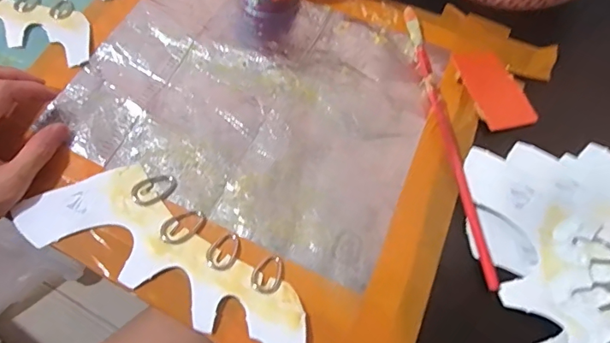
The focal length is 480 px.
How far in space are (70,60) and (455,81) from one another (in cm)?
34.0

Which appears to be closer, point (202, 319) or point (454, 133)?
point (202, 319)

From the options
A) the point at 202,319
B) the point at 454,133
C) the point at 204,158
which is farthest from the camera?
the point at 454,133

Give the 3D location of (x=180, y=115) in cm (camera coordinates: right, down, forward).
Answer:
(-10.6, -4.7, 38.8)

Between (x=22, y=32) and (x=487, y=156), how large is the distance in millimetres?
411

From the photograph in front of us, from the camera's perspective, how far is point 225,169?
368 millimetres

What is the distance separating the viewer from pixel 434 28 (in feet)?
1.536

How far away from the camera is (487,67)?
459mm

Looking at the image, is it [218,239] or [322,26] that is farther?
[322,26]

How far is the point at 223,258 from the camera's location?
339 millimetres

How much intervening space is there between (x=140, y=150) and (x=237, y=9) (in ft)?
0.580

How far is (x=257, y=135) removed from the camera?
1.264 feet

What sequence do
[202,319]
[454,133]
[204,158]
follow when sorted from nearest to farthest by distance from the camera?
[202,319] → [204,158] → [454,133]

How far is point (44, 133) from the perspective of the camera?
33.5 centimetres

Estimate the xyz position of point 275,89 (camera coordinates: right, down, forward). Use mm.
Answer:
(-27, -71, 406)

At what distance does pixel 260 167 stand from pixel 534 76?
271mm

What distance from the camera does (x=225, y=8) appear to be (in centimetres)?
44.8

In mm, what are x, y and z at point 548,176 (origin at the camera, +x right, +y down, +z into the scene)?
(182, 3, 394)

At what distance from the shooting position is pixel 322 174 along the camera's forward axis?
384 mm

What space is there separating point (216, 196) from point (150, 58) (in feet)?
0.488

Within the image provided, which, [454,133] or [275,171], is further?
[454,133]

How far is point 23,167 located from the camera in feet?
1.048

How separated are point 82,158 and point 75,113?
1.81 inches
